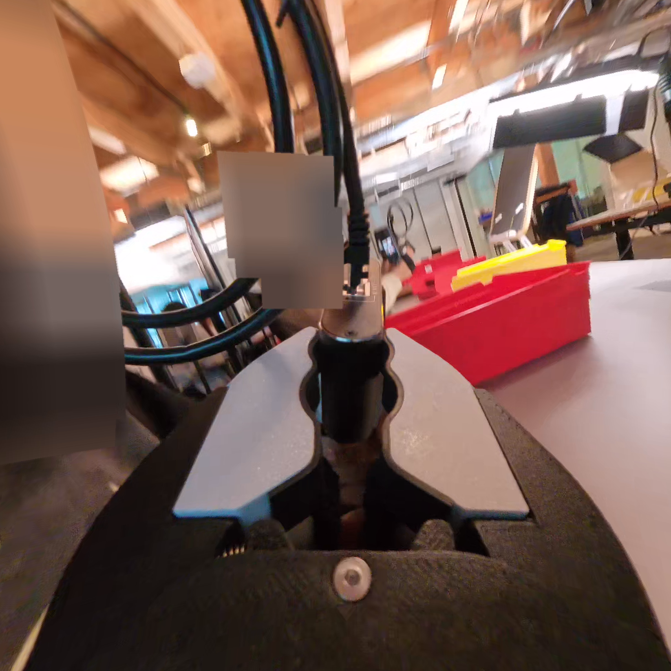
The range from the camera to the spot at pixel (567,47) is 408.8 centimeters.
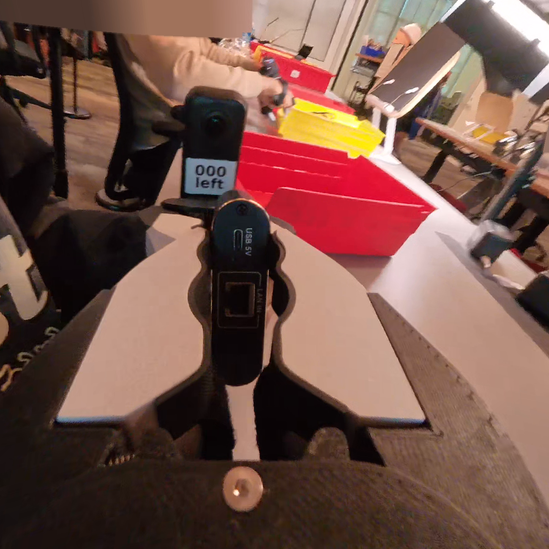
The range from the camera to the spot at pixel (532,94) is 71.1 centimeters.
